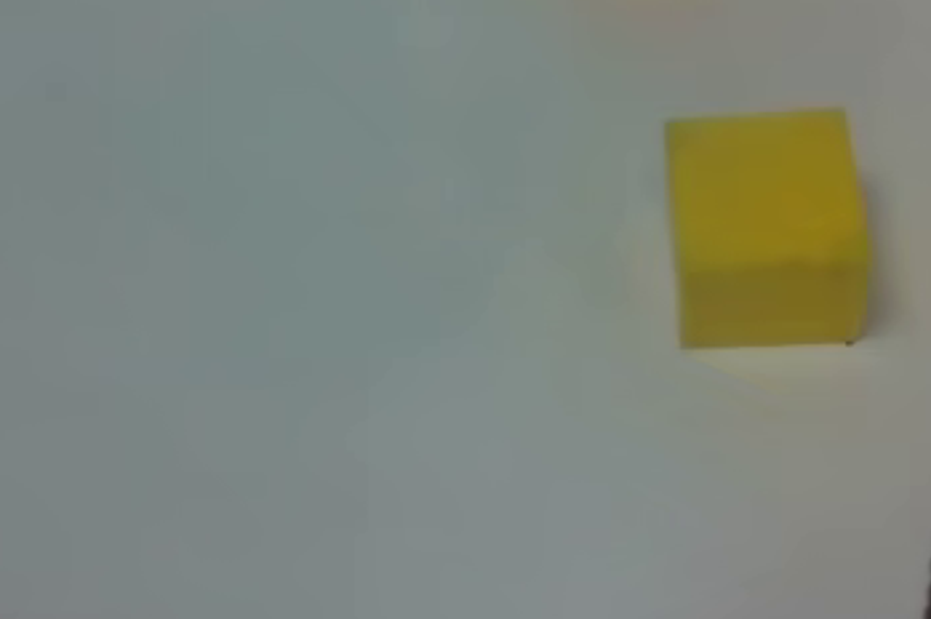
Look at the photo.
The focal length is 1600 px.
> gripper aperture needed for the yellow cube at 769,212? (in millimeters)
~40mm
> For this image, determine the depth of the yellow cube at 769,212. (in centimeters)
~36cm
